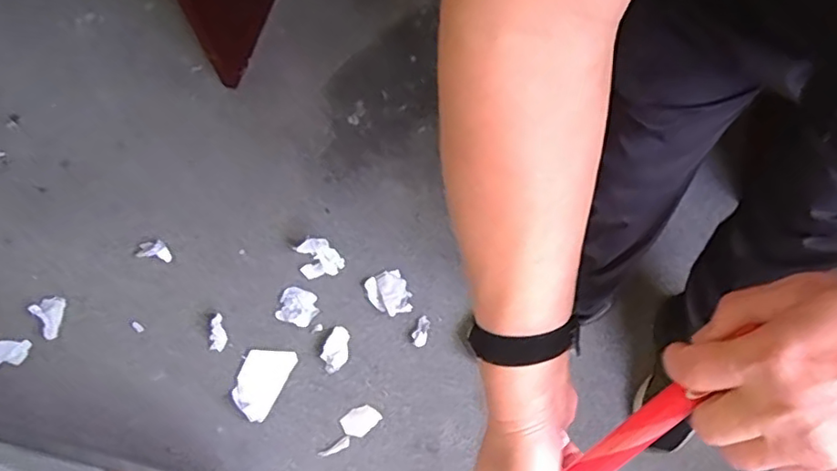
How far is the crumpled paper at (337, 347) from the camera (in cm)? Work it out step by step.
Edge pixels: (336, 326), (333, 373)
True size ≈ 9.0 cm
Apparent size = √((336 - 333)² + (373 - 326)²) = 47 px
Focal length ≈ 600 px
Distance from the camera = focal length × true size / apparent size = 600 × 9.0 / 47 = 114.9 cm
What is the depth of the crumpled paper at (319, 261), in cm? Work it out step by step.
Edge pixels: (293, 248), (344, 265)
True size ≈ 10.8 cm
Apparent size = √((344 - 293)² + (265 - 248)²) = 54 px
Distance from the camera = focal length × true size / apparent size = 600 × 10.8 / 54 = 120.0 cm
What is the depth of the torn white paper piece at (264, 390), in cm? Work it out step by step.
Edge pixels: (288, 351), (249, 421)
True size ≈ 15.2 cm
Apparent size = √((288 - 249)² + (421 - 351)²) = 80 px
Distance from the camera = focal length × true size / apparent size = 600 × 15.2 / 80 = 114.0 cm
